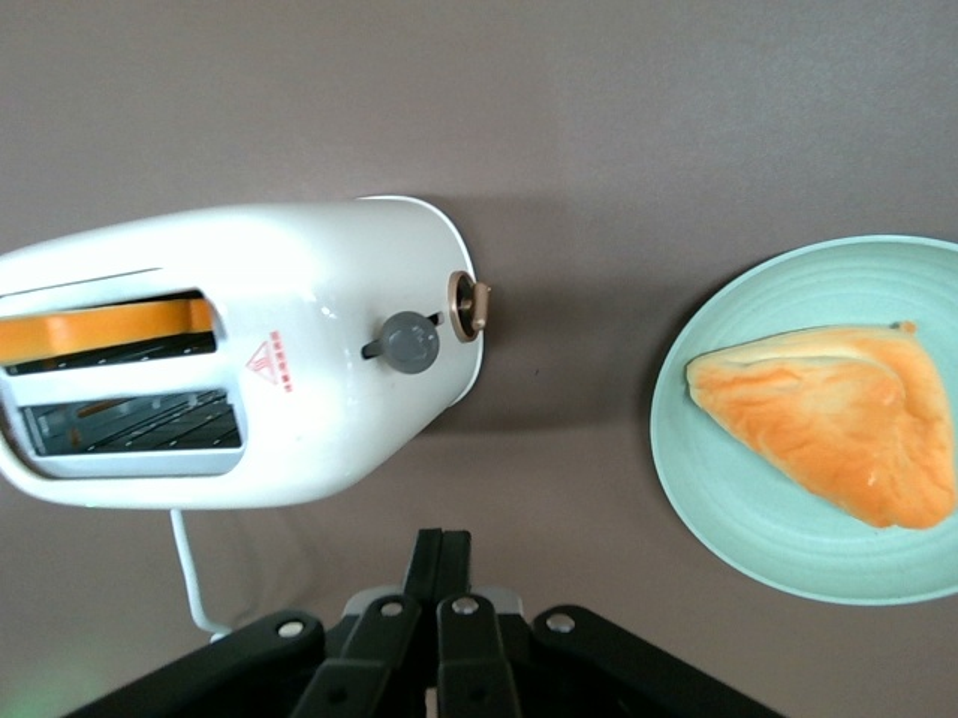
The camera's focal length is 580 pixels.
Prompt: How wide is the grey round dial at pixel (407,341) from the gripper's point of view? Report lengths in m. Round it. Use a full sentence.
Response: Width-wise, the grey round dial at pixel (407,341) comes in at 0.02m.

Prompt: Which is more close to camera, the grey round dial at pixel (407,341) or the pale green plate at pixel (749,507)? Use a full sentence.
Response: Of the grey round dial at pixel (407,341) and the pale green plate at pixel (749,507), nearest the camera position is the grey round dial.

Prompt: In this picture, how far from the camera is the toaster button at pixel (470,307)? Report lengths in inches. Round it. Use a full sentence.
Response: Looking through the camera, the toaster button at pixel (470,307) is about 13in away.

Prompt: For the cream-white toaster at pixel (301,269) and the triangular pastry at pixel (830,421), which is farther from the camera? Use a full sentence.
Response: Comparing how far the cream-white toaster at pixel (301,269) and the triangular pastry at pixel (830,421) are from the camera, the farther is the triangular pastry.

